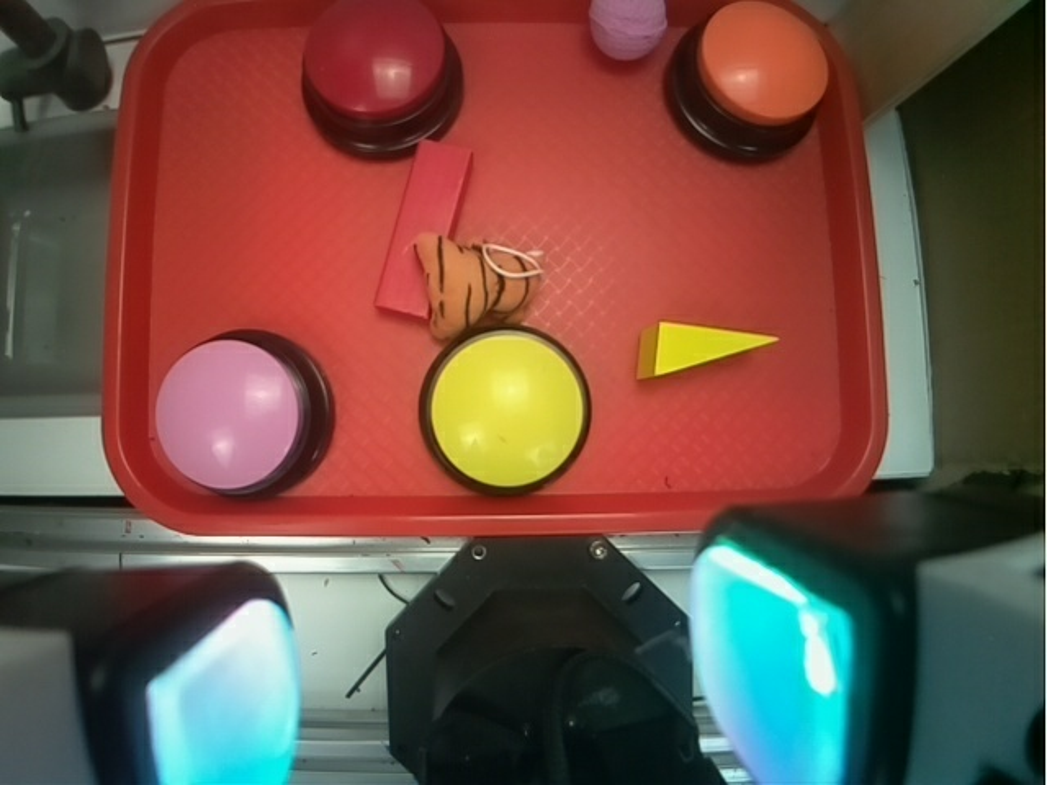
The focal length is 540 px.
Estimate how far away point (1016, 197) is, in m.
0.239
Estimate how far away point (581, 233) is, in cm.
29.2
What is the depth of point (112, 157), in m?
0.290
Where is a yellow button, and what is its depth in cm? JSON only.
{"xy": [507, 393], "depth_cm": 25.0}
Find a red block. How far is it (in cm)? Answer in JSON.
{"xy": [442, 164], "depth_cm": 27.8}
